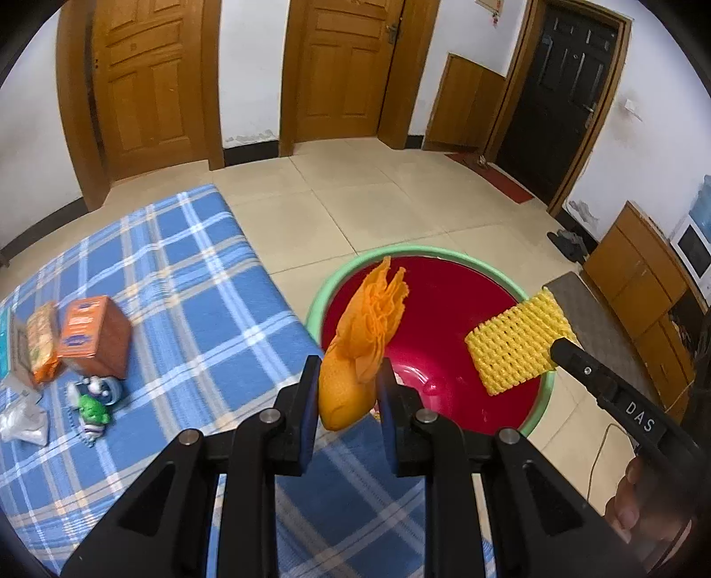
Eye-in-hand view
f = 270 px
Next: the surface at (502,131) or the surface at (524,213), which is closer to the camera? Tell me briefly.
The surface at (524,213), by the look of it.
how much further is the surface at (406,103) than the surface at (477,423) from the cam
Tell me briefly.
1.31 m farther.
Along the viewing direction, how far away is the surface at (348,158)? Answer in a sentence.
It's about 1.66 m away.
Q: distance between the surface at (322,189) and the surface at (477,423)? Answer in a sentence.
It comes to 1.32 m.
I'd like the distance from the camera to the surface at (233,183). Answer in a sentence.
The depth is 1.32 m.
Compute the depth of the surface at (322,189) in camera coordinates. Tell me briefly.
Estimated at 1.37 m.
